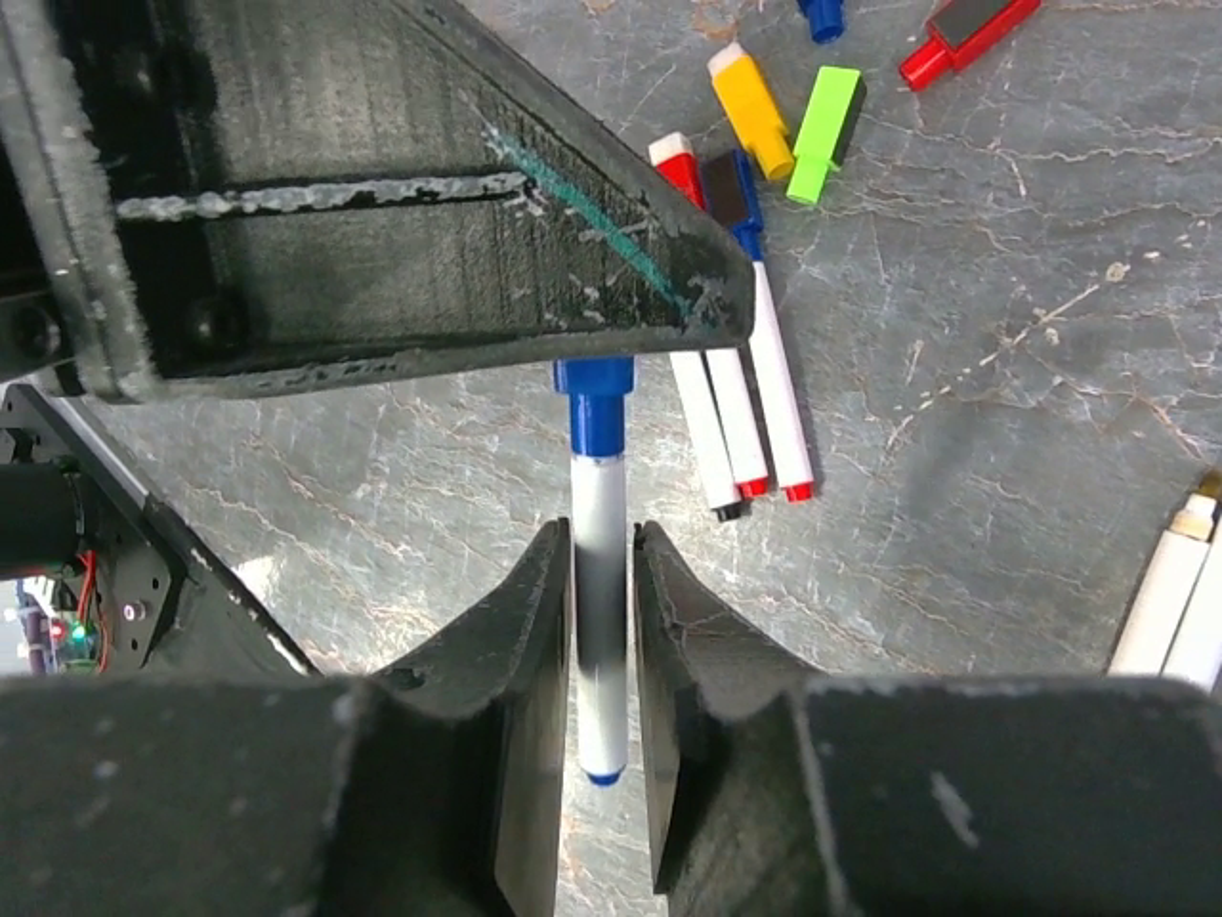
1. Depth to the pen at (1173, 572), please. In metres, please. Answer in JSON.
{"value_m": 0.172}
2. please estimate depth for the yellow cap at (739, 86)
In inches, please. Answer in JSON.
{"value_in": 8.5}
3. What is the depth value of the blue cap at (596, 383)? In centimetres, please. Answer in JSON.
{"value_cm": 11.3}
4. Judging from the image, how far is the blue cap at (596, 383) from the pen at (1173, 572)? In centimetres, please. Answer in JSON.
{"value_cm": 15.0}
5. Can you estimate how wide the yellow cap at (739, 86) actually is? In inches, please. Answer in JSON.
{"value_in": 0.5}
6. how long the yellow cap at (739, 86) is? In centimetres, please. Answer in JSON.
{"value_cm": 4.2}
